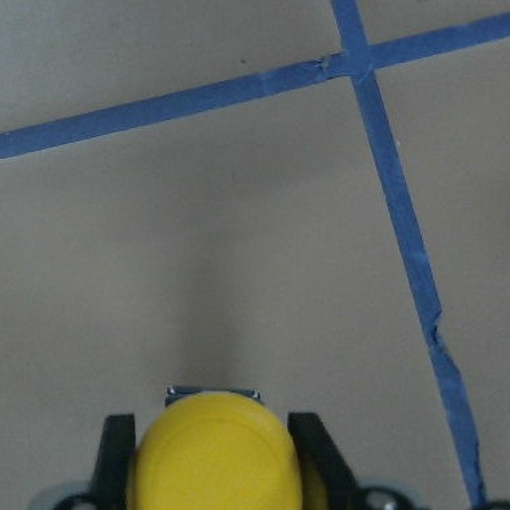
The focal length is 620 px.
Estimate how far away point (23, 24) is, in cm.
24.4
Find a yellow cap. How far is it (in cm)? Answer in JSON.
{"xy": [218, 483], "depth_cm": 14.2}
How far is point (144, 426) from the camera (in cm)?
23.3
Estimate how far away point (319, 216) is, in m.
0.24
